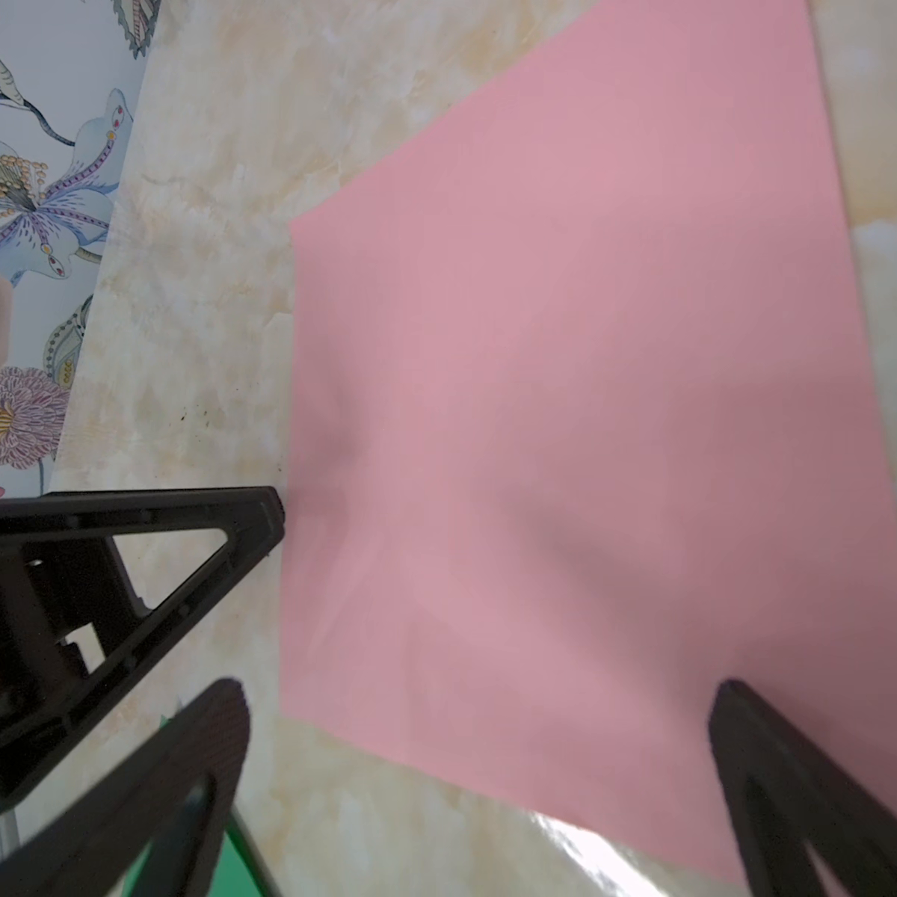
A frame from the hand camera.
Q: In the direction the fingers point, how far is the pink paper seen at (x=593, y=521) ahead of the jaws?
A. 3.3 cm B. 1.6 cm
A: A. 3.3 cm
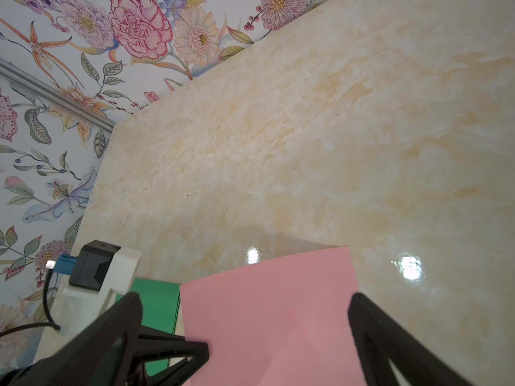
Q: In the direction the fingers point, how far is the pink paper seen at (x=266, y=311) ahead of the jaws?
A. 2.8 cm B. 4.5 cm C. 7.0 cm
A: C. 7.0 cm
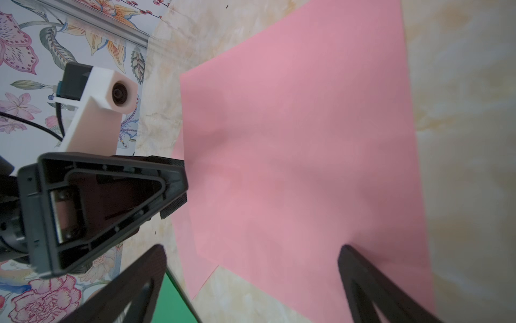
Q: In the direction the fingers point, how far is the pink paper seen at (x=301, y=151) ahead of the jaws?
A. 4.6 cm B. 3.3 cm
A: A. 4.6 cm
